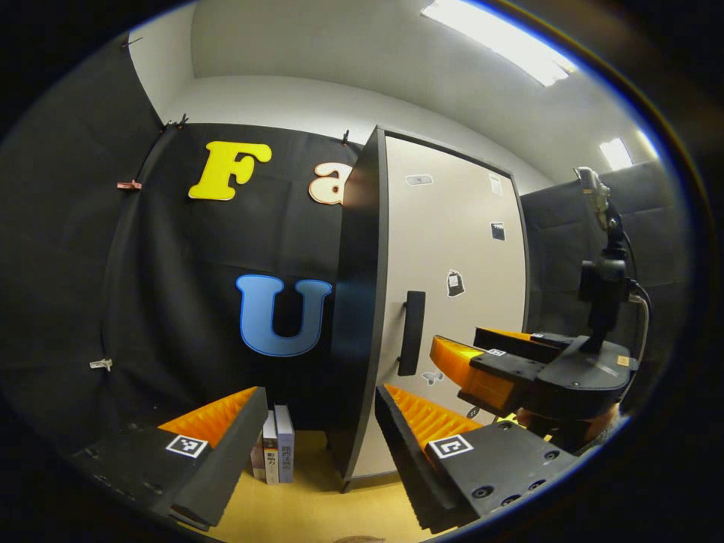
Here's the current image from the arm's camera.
Depth reading at the point at <151, 267>?
(a) 15 cm (b) 23 cm (c) 56 cm (d) 36 cm
Answer: c
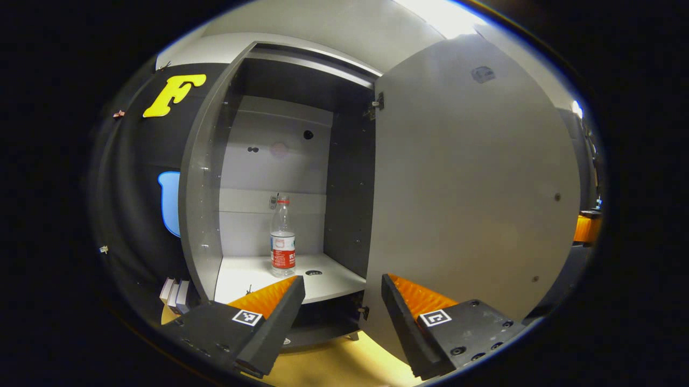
Depth reading at the point at <415, 258>?
(a) 6 cm (b) 13 cm (c) 3 cm (d) 27 cm
Answer: d
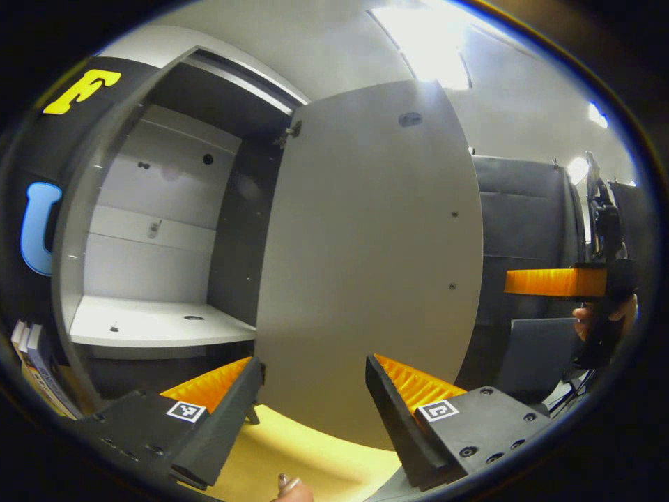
Depth reading at the point at <318, 185>?
(a) 37 cm (b) 25 cm (c) 56 cm (d) 84 cm
Answer: a
